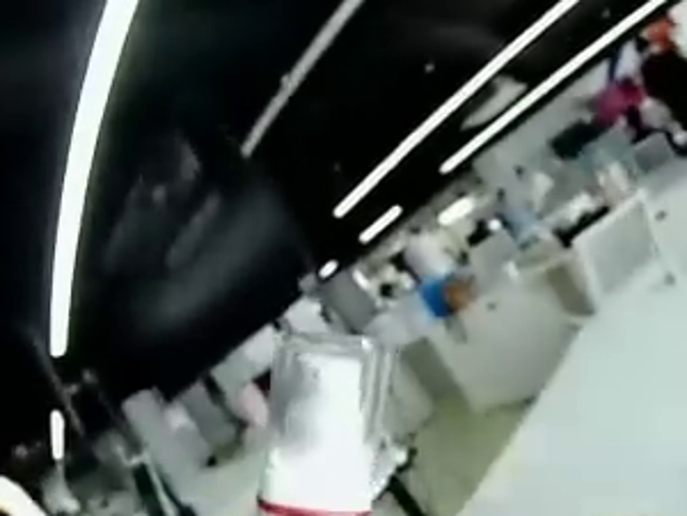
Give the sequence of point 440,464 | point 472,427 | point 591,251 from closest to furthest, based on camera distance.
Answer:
point 591,251 → point 440,464 → point 472,427

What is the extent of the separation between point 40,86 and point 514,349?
3.006 metres

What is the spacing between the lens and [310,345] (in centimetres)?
11.4

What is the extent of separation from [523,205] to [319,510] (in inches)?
214.97

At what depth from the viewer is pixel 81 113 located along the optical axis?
1.928 meters

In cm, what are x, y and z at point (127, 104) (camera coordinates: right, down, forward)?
(-124.5, -95.2, 257.3)

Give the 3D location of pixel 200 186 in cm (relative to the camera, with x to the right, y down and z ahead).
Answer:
(-22.1, -11.6, 73.6)

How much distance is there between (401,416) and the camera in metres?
3.749

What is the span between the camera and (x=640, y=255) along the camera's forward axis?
5.627ft

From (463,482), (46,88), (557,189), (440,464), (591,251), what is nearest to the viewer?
(591,251)

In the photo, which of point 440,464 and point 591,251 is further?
point 440,464

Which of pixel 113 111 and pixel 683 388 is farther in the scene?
pixel 113 111

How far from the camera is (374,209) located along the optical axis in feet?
17.907

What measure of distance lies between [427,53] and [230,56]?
192.5 cm

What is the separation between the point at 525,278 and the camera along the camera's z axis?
104.85 inches

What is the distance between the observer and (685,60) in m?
3.091

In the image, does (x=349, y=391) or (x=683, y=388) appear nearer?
(x=349, y=391)

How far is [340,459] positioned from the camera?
0.336 feet

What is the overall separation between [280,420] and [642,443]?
630 mm

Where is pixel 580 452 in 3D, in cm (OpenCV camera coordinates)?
(36.4, 27.8, 62.8)

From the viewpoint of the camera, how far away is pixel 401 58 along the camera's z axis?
3.874 meters

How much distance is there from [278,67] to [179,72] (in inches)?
29.51

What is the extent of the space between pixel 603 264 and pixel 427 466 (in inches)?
78.90
